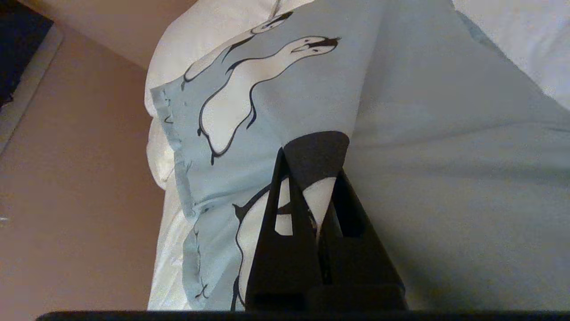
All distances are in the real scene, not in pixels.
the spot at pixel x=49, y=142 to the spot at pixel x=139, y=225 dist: 0.7 m
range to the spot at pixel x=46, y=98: 1.7 m
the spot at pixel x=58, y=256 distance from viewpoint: 1.5 m
